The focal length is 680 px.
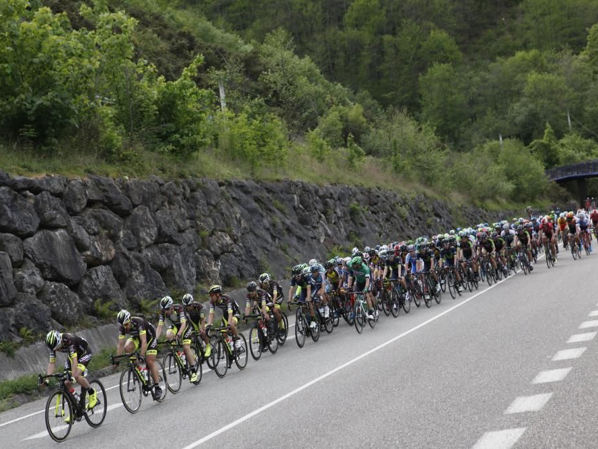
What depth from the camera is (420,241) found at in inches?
880

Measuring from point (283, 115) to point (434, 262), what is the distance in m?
28.8

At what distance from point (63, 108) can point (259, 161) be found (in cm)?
1283

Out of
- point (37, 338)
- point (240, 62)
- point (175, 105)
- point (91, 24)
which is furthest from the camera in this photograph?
point (240, 62)

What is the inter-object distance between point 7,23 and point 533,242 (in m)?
22.5

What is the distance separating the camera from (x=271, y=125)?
109ft

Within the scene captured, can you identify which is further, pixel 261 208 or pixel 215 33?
pixel 215 33

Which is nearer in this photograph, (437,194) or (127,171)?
(127,171)

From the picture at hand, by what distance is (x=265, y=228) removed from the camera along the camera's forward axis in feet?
90.3

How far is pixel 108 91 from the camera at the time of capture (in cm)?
2464

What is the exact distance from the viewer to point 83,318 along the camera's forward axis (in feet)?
54.4

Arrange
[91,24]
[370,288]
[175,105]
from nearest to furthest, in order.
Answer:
[370,288] < [175,105] < [91,24]

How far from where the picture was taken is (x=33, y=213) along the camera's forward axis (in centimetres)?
1680

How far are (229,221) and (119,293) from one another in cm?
779

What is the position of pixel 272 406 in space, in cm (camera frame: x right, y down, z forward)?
(-37, 252, 947)

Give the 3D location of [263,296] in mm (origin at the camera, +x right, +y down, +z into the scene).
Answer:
(-831, 1677, 15894)

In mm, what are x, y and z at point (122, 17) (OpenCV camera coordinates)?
(-5934, -6976, 22880)

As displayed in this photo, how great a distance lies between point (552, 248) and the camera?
28824 mm

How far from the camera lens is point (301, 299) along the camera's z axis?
57.6ft

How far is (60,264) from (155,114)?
959cm

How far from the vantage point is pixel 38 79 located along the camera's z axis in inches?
777

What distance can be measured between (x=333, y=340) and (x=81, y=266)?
6.71m

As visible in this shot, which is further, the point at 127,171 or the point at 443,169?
the point at 443,169
